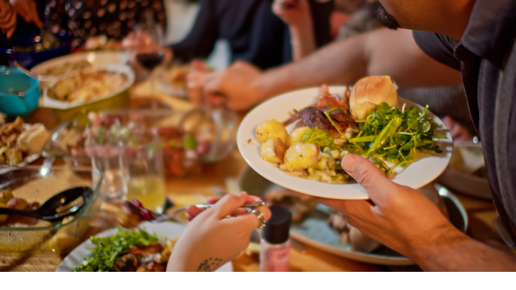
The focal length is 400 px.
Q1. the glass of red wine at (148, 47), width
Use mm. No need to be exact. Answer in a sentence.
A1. The glass of red wine at (148, 47) has a width of 73 mm.

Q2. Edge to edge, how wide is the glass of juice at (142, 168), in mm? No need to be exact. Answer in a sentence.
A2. The real-world width of the glass of juice at (142, 168) is close to 69 mm.

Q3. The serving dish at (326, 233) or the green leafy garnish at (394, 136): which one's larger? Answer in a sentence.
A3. Comparing the real dimensions of the serving dish at (326, 233) and the green leafy garnish at (394, 136), the bigger is the serving dish.

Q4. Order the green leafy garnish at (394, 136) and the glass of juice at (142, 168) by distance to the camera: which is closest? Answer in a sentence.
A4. The green leafy garnish at (394, 136) and the glass of juice at (142, 168) differ in depth, and the closer of them is the green leafy garnish.

